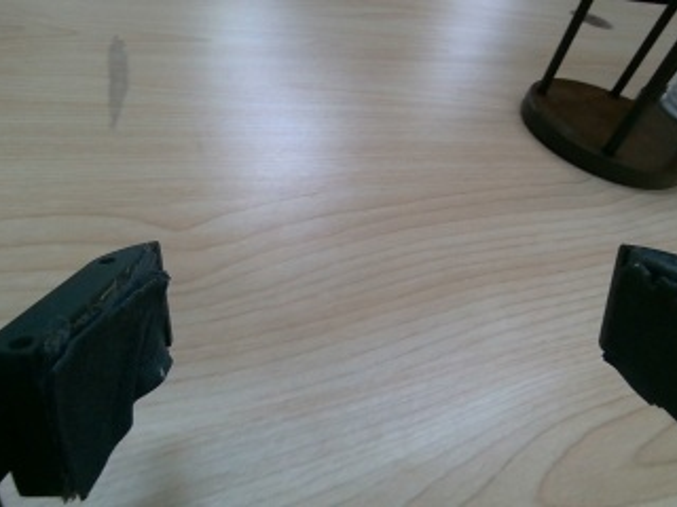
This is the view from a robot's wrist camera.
Operator: For the log: distance between the surface at (288,193) and the surface at (113,32)?
Robot: They're about 0.162 m apart.
Operator: Length of the straight line joining the surface at (673,106) and the surface at (244,292)?
Robot: About 0.325 m apart.
Operator: What distance separates the surface at (288,193) from the camera?
Robot: The camera is 0.194 m from the surface at (288,193).
